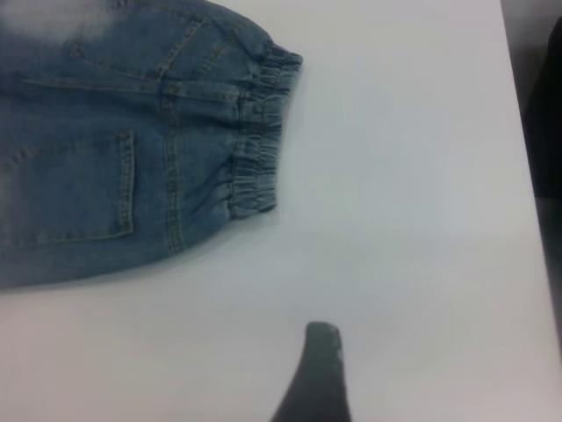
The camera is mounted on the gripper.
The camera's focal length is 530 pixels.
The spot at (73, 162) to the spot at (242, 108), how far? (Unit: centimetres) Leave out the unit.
16.8
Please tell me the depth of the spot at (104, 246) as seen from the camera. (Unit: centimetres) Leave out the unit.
45.4
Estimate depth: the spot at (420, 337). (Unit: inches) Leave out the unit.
16.6
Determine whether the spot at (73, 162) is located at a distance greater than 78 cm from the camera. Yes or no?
No.
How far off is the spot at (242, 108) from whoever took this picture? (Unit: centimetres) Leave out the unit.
52.1
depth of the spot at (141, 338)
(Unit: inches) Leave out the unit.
16.6
